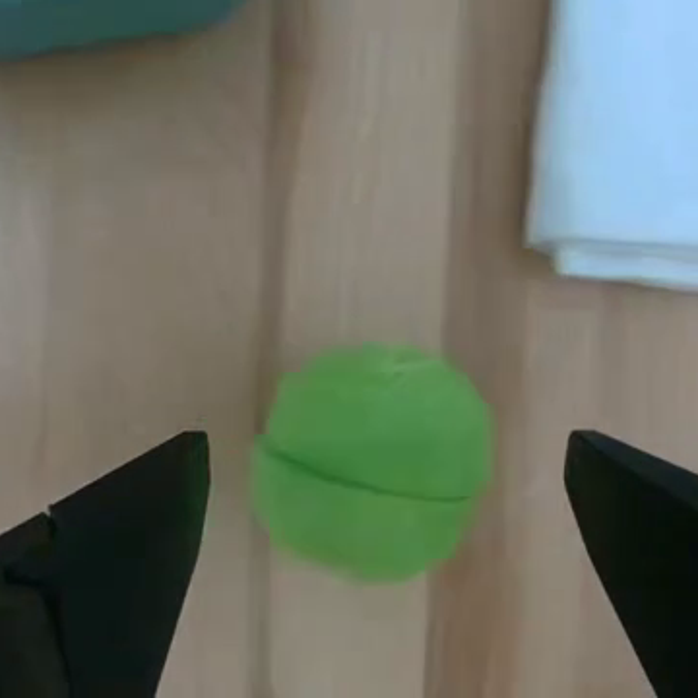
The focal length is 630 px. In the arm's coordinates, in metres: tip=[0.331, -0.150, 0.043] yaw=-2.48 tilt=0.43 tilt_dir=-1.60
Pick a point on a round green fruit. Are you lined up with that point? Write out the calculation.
Round green fruit: pixel (373, 462)
Going straight down, the gripper lands at: (383, 459)
Gap right in the picture ≈ -0.002 m
Gap up in the picture ≈ -0.001 m
Picture right, in the arm's axes = (cos(yaw), sin(yaw)) = (cos(-2.48), sin(-2.48)) = (-0.789, -0.614)
Picture up, in the arm's axes = (-sin(yaw), cos(yaw)) = (0.614, -0.789)
Move = gap right × picture right + gap up × picture up = -0.002 × (-0.789, -0.614) + (-0.001) × (0.614, -0.789) = (0.001, 0.002) m
Goal = tip + move = (0.331, -0.150) + (0.001, 0.002) = (0.332, -0.148) m
Length of the move = √(0.001² + 0.002²) = 0.002 m
Lined up (within 0.02 m)? 0.002 < 0.02, so yes
